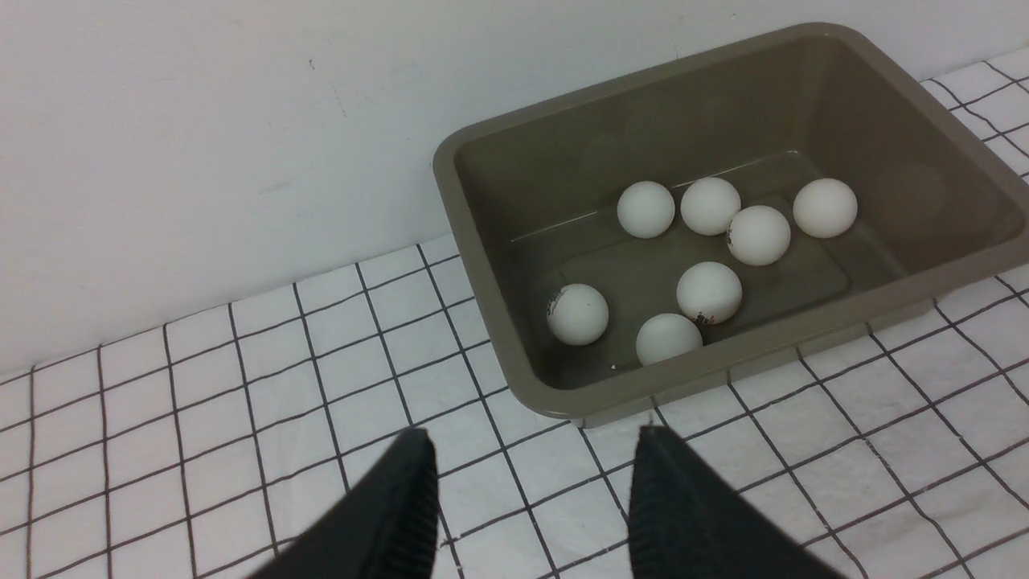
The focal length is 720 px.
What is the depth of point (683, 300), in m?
0.459
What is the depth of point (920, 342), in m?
0.449
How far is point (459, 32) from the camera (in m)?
0.433
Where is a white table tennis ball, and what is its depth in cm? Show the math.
Pixel: (709, 206)
Edge pixels: (692, 230), (725, 181)
Apparent size = sqrt((725 - 692)**2 + (230 - 181)**2) = 59 px
Physical size ~ 3.9 cm
Distance = focal length * physical size / apparent size = 720 * 3.9 / 59 = 47.6 cm
